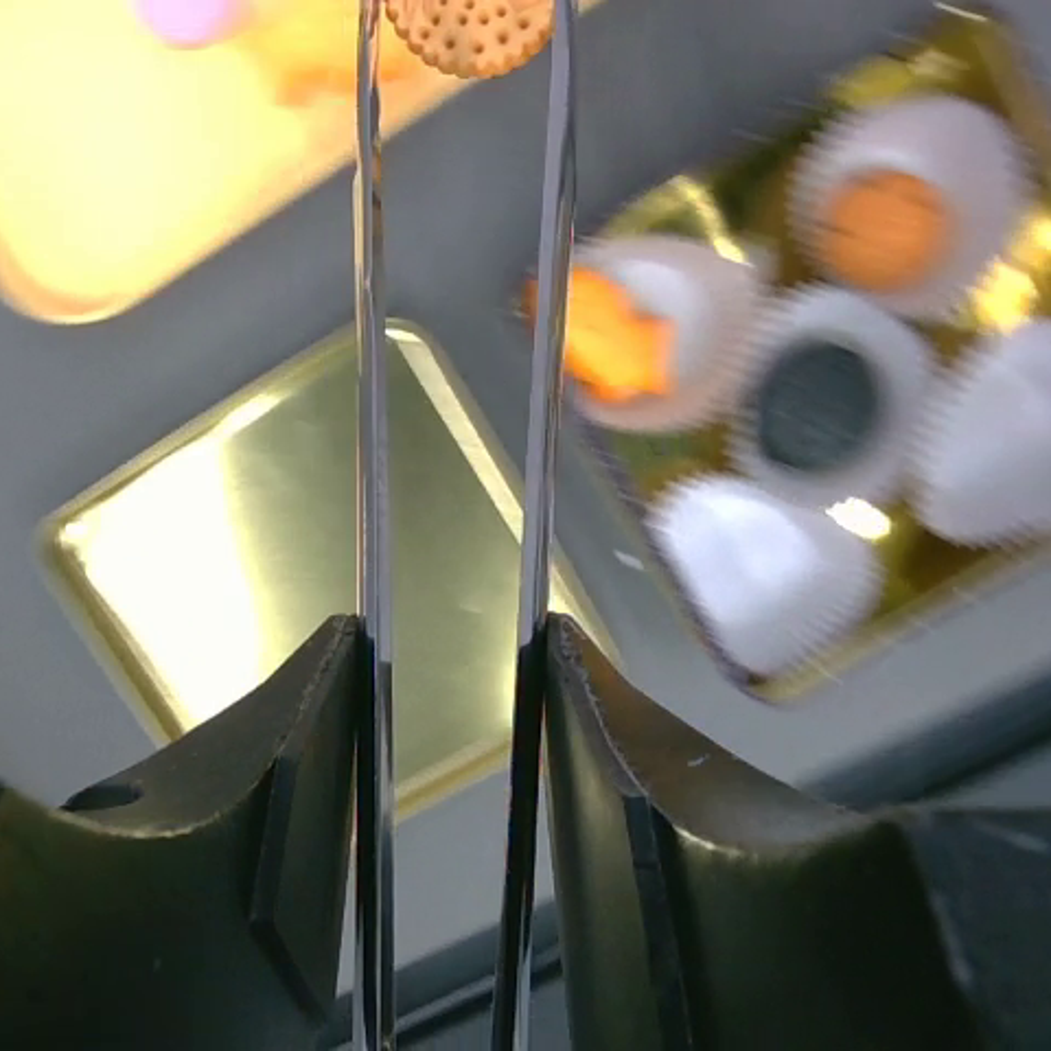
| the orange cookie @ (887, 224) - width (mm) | 44 |
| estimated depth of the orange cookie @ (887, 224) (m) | 0.301 |
